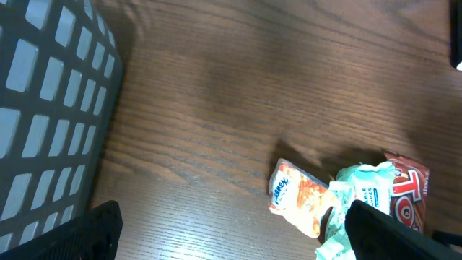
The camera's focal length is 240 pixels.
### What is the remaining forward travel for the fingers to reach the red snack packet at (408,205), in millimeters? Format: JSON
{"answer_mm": 109}

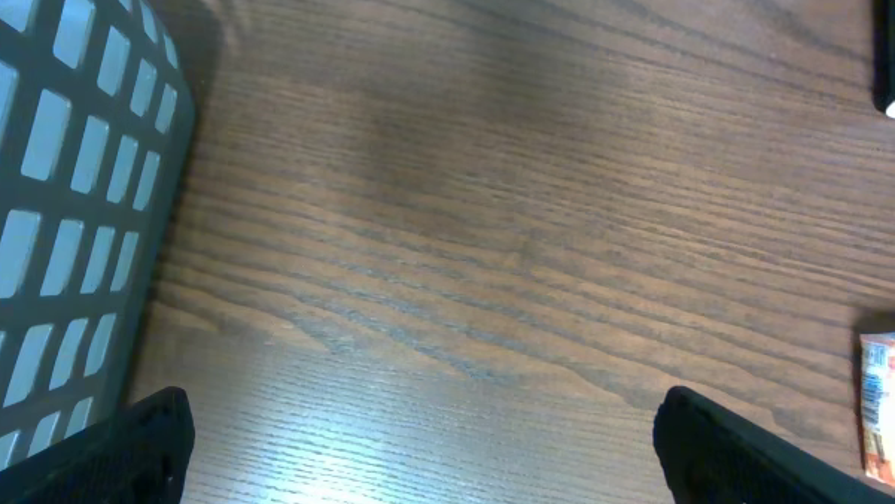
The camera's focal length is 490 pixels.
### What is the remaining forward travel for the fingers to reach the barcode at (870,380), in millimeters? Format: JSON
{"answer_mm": 127}

